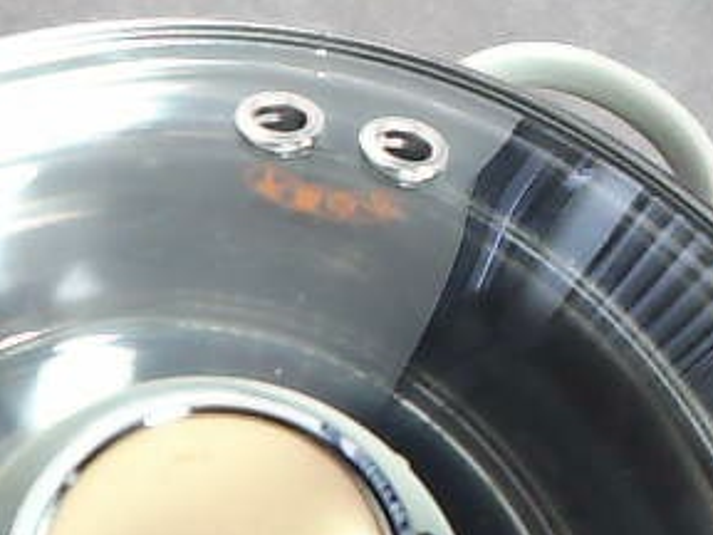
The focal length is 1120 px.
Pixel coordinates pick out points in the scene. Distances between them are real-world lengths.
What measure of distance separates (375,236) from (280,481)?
11.0 cm

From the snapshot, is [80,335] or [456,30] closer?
[80,335]

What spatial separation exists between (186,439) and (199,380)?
0.073 metres

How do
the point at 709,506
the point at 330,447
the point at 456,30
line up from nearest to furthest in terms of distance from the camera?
the point at 330,447, the point at 709,506, the point at 456,30

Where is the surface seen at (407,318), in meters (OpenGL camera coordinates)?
(0.010, -0.010, -0.223)

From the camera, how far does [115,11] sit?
0.386m

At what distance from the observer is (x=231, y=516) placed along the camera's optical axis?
10.8cm

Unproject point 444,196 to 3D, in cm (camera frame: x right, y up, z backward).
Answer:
(1.6, 1.3, -21.6)

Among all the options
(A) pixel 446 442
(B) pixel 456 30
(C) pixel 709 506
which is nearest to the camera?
(C) pixel 709 506

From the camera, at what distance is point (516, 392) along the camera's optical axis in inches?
8.72

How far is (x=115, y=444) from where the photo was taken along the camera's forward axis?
0.111 metres

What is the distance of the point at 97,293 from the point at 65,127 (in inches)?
1.27

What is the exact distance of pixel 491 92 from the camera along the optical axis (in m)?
0.224

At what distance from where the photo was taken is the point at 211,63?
21.4 cm

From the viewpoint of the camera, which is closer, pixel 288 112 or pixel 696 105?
pixel 288 112

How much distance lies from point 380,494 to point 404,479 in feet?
0.132

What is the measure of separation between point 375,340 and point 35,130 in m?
0.077

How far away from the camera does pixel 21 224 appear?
0.206 m

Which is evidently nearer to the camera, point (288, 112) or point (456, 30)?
point (288, 112)

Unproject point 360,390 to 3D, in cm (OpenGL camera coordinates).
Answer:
(0.1, -2.4, -22.4)

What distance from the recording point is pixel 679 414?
8.21 inches

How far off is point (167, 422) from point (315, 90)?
0.114 metres

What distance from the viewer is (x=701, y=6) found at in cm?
42.6
